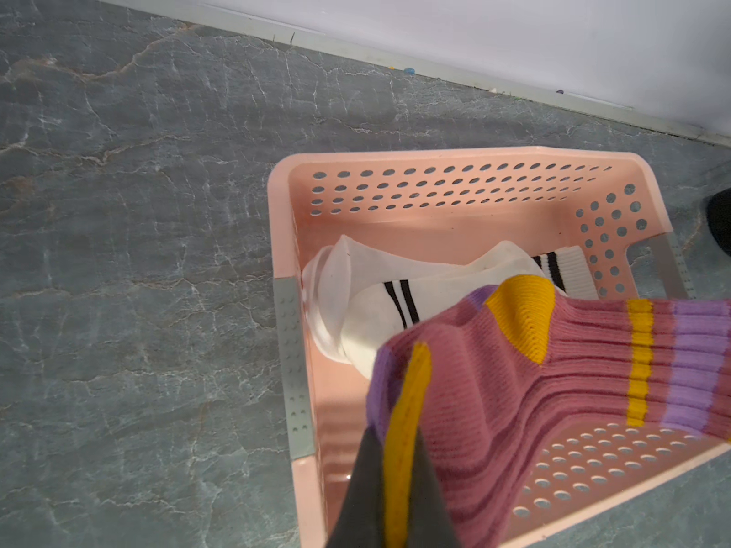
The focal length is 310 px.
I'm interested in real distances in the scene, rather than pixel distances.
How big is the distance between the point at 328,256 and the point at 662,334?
19.6cm

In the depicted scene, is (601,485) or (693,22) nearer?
(601,485)

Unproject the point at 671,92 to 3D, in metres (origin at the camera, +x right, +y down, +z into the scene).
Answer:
(0.400, -0.222, 0.374)

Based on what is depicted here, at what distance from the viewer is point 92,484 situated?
7.69 inches

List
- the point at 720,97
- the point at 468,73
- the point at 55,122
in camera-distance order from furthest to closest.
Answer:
the point at 720,97 > the point at 468,73 > the point at 55,122

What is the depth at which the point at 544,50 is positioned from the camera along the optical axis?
329 millimetres

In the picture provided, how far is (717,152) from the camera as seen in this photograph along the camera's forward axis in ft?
1.307

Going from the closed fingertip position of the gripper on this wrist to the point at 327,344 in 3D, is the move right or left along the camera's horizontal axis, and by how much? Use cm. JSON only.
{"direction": "left", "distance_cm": 3.0}

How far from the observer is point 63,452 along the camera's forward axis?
196mm

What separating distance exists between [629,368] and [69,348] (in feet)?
1.090

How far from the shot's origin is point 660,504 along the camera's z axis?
26.8 centimetres

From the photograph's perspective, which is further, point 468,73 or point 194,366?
point 468,73

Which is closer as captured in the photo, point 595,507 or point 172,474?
point 595,507

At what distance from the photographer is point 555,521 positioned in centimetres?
16.1

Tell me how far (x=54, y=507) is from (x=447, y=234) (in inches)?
12.24

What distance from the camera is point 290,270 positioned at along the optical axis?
16.1 cm

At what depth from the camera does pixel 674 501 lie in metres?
0.272

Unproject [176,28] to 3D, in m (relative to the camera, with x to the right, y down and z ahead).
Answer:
(-0.160, -0.196, 0.270)

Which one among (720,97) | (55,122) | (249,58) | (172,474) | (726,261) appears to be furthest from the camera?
(720,97)

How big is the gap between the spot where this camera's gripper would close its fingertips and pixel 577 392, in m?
0.119

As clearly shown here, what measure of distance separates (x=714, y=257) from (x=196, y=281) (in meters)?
0.563

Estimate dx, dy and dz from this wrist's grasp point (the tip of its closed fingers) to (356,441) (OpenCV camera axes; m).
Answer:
(-0.012, 0.064, 0.128)

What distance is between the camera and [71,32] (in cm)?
25.1

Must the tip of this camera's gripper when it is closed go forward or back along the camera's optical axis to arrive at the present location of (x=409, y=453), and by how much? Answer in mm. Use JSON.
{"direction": "back", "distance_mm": 27}

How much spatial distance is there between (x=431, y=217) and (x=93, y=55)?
294 mm

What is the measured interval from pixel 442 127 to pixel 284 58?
0.524 feet

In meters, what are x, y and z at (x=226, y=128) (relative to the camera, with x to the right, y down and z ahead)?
(-0.113, -0.113, 0.260)
